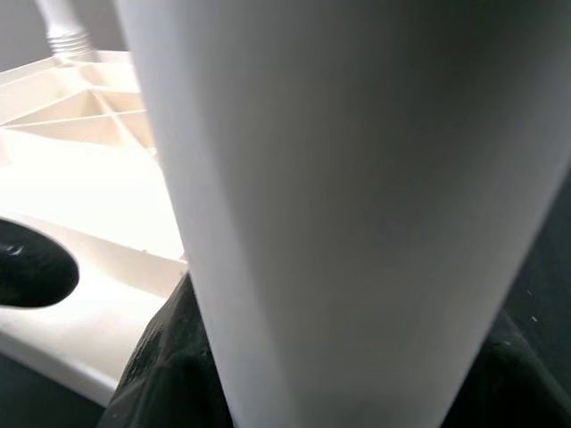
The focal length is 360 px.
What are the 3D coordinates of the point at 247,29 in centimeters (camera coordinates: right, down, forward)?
(-0.4, -2.0, 4.0)

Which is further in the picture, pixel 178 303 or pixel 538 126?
pixel 178 303

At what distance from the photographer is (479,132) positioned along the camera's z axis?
0.144 ft

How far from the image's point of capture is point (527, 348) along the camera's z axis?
6.0cm

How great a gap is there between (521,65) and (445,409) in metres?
0.055

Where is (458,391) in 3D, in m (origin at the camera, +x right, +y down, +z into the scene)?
(0.030, 0.032, 0.062)

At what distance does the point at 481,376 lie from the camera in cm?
6.0

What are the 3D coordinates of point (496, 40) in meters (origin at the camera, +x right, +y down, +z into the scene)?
(0.023, -0.018, 0.039)

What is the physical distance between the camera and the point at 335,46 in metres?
0.040

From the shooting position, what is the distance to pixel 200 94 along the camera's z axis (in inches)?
1.77

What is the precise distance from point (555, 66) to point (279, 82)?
0.032 metres

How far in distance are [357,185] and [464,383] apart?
42 millimetres

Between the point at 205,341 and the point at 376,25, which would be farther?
the point at 205,341

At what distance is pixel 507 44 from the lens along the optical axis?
0.039 m

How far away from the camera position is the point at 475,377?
0.200 ft

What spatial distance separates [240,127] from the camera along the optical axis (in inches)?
1.78

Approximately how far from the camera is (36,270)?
3.21 inches

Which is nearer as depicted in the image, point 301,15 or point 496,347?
point 301,15
